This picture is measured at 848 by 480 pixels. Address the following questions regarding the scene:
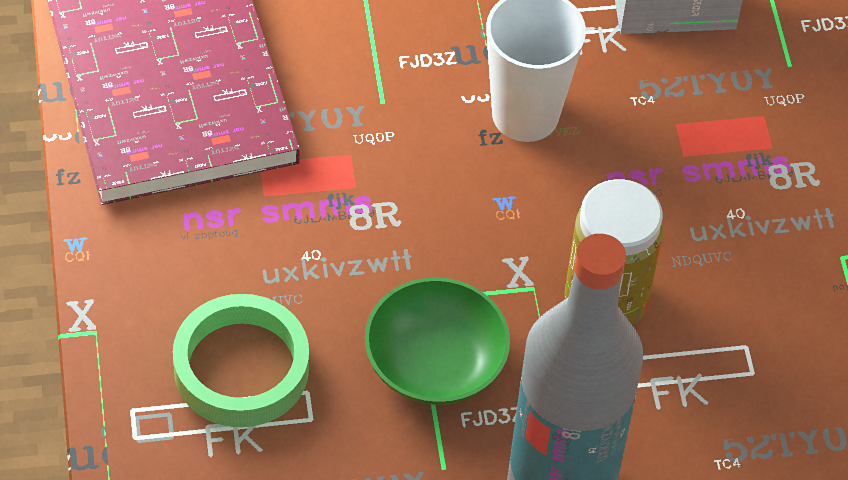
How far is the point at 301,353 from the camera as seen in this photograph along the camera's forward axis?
189.8cm

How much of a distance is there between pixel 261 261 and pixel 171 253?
6.7 centimetres

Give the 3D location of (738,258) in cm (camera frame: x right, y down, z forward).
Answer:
(23.4, 1.4, 198.6)

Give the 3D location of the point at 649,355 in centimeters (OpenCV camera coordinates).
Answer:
(16.4, 8.4, 193.7)

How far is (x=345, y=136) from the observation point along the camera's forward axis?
2034 mm

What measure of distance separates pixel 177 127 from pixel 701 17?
0.420m

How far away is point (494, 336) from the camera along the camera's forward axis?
192.1 centimetres

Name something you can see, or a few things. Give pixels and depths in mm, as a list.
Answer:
- bowl (437, 340): 1932 mm
- cup (538, 45): 2023 mm

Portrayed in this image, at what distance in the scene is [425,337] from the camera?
1933 mm

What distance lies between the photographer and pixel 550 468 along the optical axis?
1776 mm

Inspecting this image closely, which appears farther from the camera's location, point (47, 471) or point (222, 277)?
point (47, 471)

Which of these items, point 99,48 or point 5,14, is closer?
point 99,48

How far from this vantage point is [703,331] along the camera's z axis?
195.0cm

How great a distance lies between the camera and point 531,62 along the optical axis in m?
2.039

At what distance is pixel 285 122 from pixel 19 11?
52.55 inches

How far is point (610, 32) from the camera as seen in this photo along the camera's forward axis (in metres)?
2.100

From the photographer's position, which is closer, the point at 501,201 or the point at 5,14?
the point at 501,201

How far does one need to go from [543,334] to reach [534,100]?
1.079 feet
